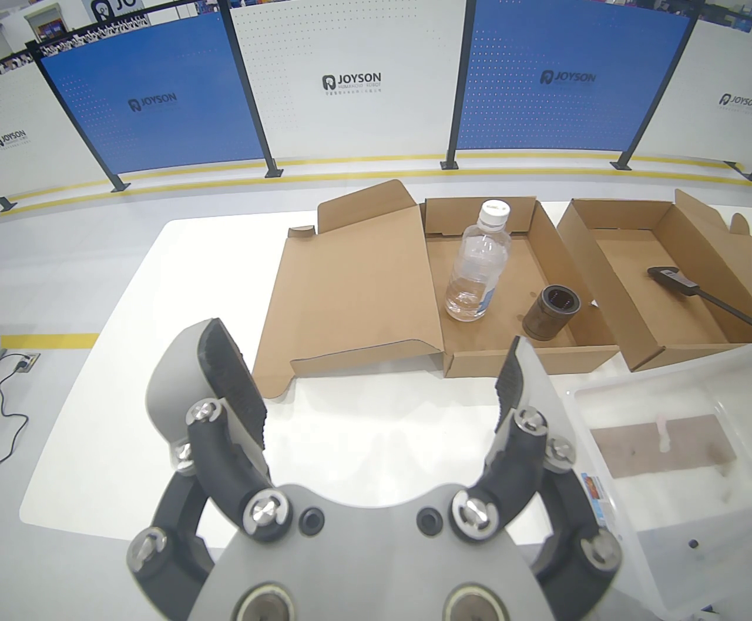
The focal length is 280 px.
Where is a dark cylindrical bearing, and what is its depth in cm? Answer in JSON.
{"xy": [557, 303], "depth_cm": 38.4}
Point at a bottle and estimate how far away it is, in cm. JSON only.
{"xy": [484, 251], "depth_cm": 32.5}
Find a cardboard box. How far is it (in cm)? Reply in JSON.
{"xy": [612, 240], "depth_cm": 52.5}
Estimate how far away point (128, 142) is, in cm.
216.0
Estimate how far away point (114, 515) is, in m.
0.31
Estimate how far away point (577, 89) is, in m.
1.83
